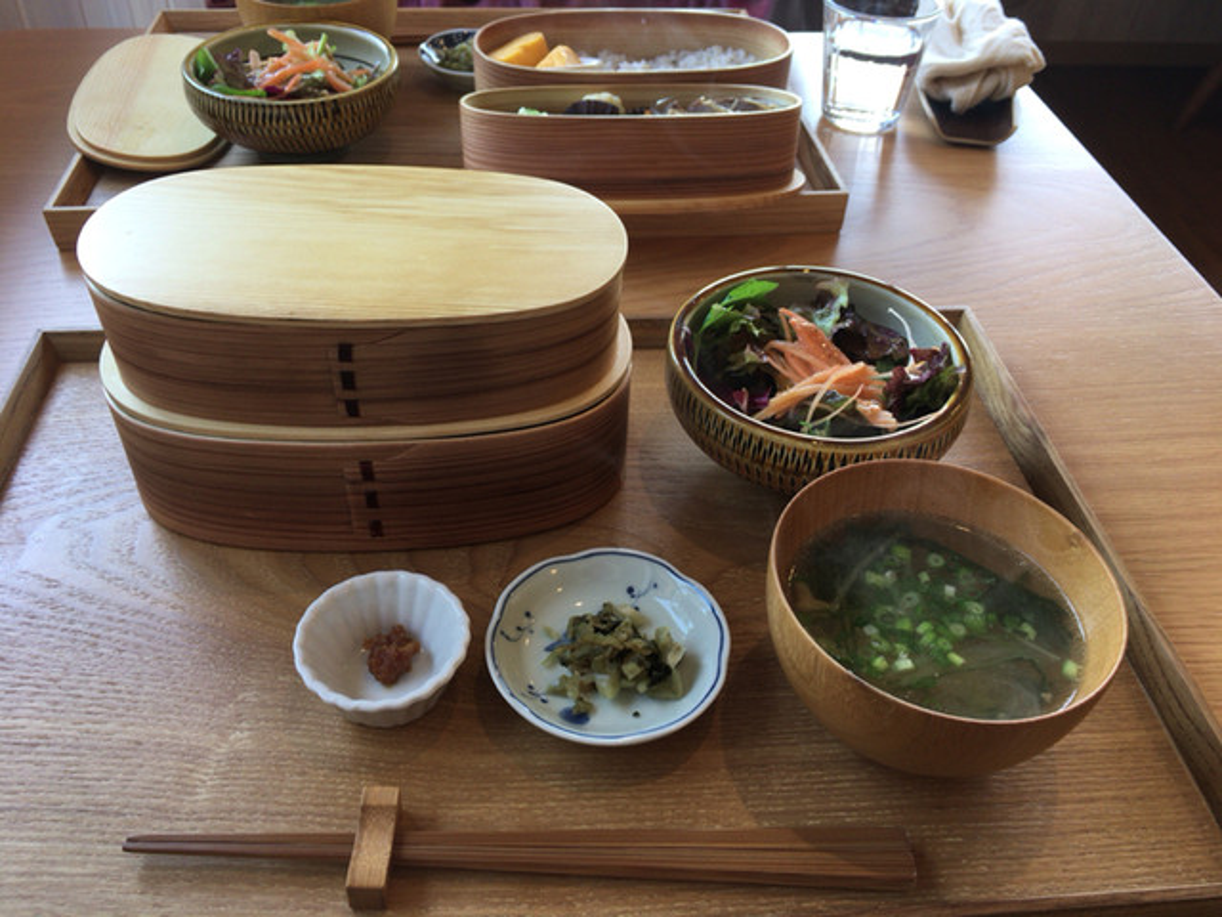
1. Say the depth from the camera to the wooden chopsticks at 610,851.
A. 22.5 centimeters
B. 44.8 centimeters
B
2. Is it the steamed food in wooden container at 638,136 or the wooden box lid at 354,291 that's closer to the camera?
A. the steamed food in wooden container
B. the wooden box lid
B
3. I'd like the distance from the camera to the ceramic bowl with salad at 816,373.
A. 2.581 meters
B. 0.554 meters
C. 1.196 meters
B
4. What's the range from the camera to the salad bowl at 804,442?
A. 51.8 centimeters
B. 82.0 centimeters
A
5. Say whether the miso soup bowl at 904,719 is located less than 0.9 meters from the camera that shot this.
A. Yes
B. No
A
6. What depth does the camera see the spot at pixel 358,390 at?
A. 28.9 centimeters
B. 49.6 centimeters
B
